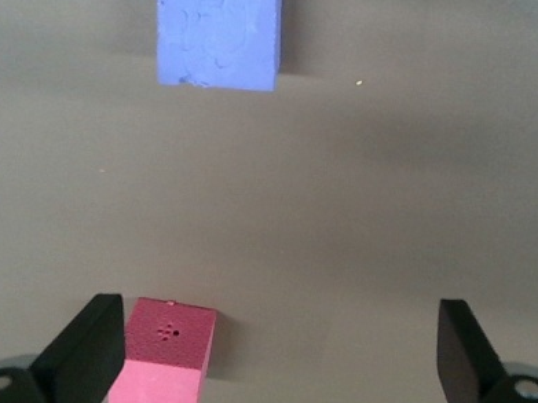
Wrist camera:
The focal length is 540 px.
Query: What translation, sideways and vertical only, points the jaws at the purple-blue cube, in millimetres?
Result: 39 left, 111 up
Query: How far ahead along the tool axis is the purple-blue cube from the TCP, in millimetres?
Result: 114
